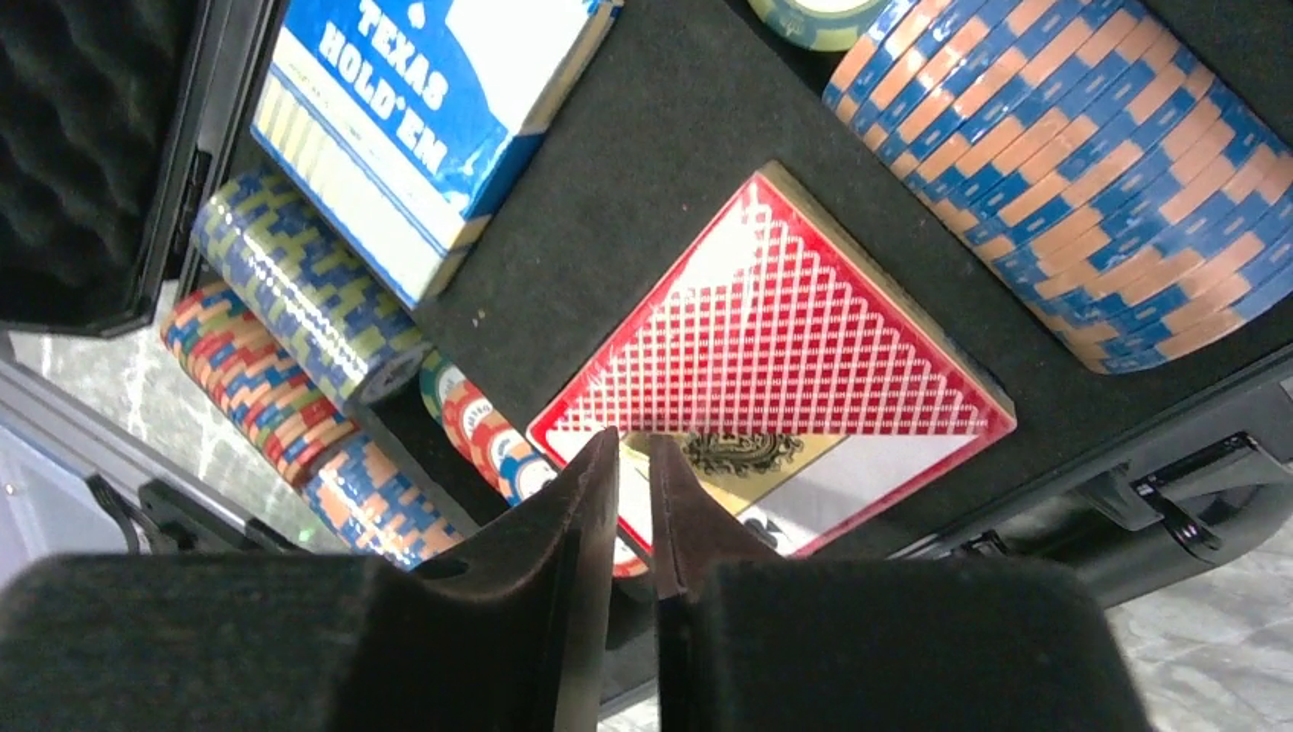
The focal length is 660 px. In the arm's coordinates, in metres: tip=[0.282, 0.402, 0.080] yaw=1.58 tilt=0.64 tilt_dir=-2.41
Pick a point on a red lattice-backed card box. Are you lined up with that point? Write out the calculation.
Red lattice-backed card box: at (778, 343)
Spot straight below the gripper: (658, 421)
Error right in the image ~ 0.030 m
Error up in the image ~ 0.029 m
Image right, in the arm's axes = (cos(yaw), sin(yaw)) = (cos(1.58), sin(1.58)) = (-0.009, 1.000)
Image up, in the arm's axes = (-sin(yaw), cos(yaw)) = (-1.000, -0.009)
Move = error right * image right + error up * image up = 0.030 * (-0.009, 1.000) + 0.029 * (-1.000, -0.009) = (-0.029, 0.030) m
Target = tip + move = (0.282, 0.402) + (-0.029, 0.030) = (0.253, 0.432) m
Length of the move = sqrt((-0.029)**2 + 0.030**2) = 0.042 m
Lined up (within 0.02 m)? 0.042 >= 0.02, so no
